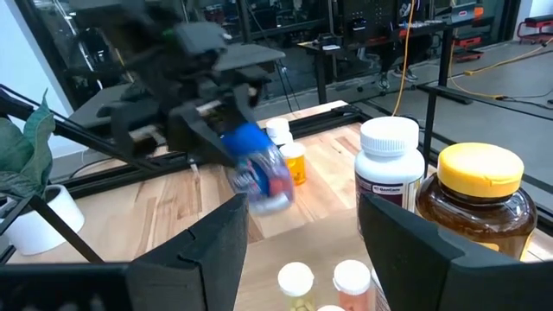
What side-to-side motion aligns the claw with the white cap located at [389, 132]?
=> 8.3 cm to the right.
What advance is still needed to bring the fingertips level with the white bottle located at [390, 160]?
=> 13.1 cm.
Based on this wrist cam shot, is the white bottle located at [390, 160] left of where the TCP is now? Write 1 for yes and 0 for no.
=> 0
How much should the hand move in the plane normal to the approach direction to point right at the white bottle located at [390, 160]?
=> 8.4 cm to the right; 3.3 cm down.
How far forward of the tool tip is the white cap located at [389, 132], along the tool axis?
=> 13.9 cm.
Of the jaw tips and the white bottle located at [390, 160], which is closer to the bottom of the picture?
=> The jaw tips.
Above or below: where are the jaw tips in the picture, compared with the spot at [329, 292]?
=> Above.
